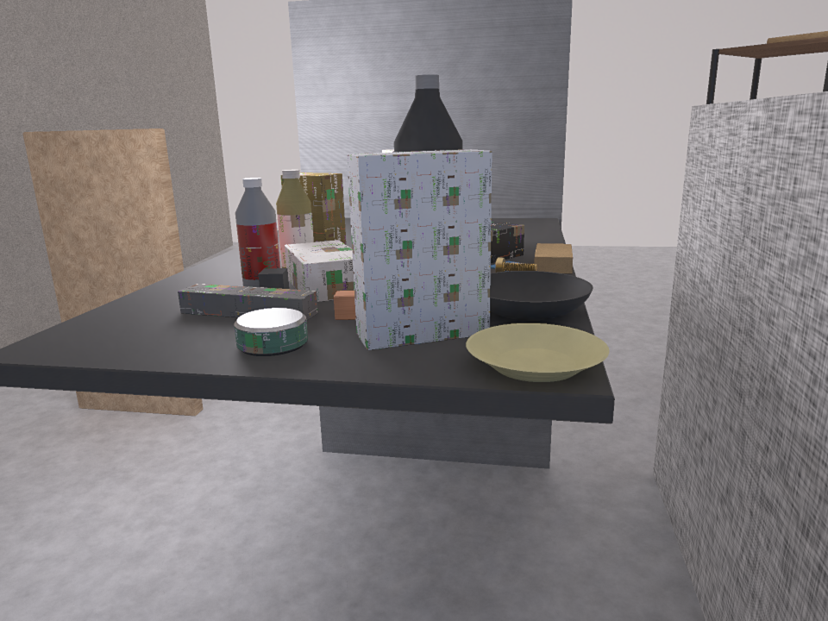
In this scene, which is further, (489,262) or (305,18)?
(305,18)

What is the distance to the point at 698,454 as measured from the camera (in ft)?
4.563

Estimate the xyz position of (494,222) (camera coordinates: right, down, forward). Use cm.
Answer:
(16.3, -17.7, 121.3)

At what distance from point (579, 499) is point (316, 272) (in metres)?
1.200

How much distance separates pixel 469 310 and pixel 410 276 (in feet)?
0.295

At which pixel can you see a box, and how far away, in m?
(554, 258), 1.040 m

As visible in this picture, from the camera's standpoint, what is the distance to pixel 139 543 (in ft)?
5.210

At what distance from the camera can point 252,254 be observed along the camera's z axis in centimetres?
97.8

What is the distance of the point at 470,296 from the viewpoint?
72.7 centimetres

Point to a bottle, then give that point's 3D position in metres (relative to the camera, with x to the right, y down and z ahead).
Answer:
(256, 233), at (-0.254, -0.124, 0.968)

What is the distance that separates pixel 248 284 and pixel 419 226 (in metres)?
0.423

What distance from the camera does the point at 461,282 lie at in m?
0.718

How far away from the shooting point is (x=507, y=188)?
1658 mm

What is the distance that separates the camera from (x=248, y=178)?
965mm

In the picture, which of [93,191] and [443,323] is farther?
[93,191]

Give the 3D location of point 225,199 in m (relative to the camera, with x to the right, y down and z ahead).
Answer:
(-1.736, -1.021, 5.527)

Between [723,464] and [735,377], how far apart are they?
19.1 cm

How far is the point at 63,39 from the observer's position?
3389 mm

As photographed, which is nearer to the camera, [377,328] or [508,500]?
[377,328]
